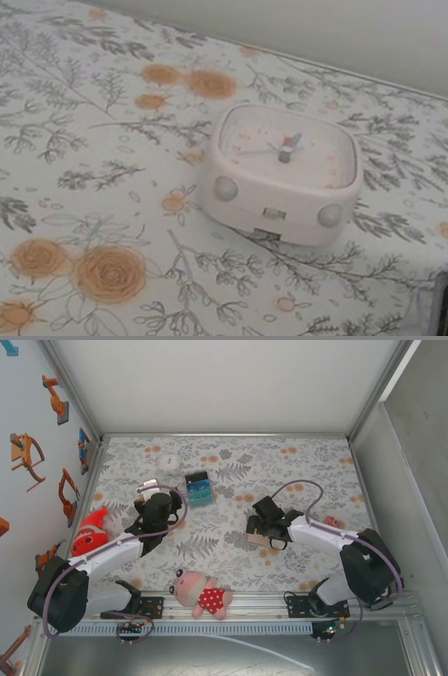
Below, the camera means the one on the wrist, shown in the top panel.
Width of the clock near [280, 175] please. Use centimetres. A rough figure will do. Number only.
9
Camera distance of the clock near [280, 175]? Use centimetres. A rough figure will do. Number only.
31
